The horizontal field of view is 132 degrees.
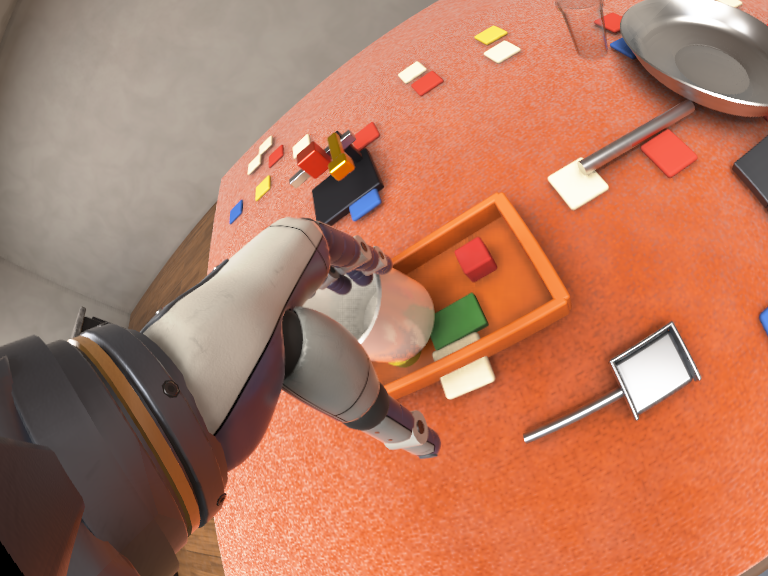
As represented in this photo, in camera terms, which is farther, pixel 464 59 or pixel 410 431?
pixel 464 59

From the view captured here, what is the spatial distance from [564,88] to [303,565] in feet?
2.29

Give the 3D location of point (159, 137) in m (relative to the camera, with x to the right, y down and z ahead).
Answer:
(-2.027, -1.359, 2.326)

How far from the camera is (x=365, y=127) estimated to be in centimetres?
53.7

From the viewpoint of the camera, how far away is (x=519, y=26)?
0.43 metres

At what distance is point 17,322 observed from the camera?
2.35 meters

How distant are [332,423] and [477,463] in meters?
0.18

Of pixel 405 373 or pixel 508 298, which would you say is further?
pixel 405 373

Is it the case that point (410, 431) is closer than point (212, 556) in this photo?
Yes

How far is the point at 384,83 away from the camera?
0.58m

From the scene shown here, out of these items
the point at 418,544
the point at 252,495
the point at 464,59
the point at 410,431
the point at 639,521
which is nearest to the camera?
the point at 410,431

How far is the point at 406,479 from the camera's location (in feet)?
0.95

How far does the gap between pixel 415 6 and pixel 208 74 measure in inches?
69.23

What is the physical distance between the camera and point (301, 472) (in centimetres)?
36.3

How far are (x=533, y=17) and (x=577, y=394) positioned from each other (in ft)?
2.02

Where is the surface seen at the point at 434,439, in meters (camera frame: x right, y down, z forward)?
(0.025, 0.076, 0.154)

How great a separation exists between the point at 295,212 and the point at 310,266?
491mm

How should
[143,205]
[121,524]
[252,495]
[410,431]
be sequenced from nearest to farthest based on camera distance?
1. [121,524]
2. [410,431]
3. [252,495]
4. [143,205]

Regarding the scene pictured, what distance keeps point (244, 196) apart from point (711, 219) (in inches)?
34.10

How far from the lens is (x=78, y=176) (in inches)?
87.33

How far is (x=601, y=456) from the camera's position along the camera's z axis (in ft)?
0.67

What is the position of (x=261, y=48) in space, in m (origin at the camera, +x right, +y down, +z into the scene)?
(-0.963, -1.883, 2.031)

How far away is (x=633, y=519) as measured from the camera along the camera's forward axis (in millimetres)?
164
